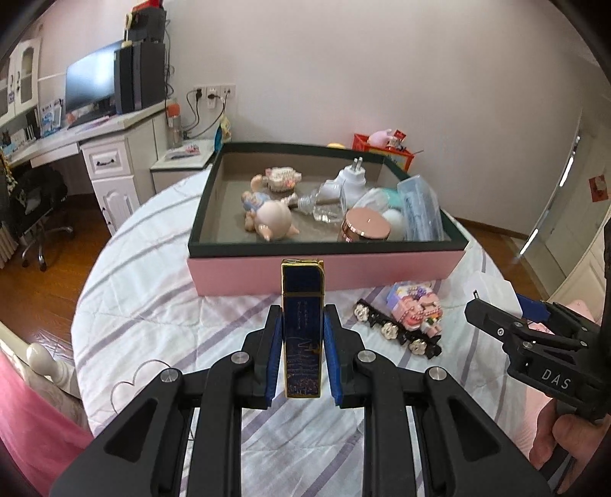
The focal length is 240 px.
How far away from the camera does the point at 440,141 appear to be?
130.9cm

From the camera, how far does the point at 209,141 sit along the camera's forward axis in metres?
1.20

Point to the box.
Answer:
[328,273]

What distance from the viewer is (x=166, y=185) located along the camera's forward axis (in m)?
1.04

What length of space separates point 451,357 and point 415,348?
0.148ft

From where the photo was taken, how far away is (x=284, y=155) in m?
0.35

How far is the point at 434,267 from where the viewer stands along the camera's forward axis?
226 millimetres

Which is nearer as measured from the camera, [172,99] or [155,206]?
[155,206]

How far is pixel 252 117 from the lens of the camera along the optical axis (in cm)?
118.5

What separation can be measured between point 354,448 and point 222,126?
4.239 ft

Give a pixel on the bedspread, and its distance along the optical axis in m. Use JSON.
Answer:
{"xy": [160, 306], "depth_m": 0.175}

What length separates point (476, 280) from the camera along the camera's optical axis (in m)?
0.25

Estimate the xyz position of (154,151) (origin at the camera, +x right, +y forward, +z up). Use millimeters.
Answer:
(-749, 969, 518)

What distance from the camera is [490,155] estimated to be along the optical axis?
134.0 cm

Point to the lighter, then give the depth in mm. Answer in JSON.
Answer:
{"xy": [303, 329], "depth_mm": 105}

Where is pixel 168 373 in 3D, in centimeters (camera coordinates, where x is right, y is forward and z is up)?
(-4.4, 6.3, -4.1)

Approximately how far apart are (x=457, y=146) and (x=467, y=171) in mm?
275

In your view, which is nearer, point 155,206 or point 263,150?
point 155,206

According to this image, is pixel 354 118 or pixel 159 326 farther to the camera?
pixel 354 118

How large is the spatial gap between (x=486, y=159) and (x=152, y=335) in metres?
2.21
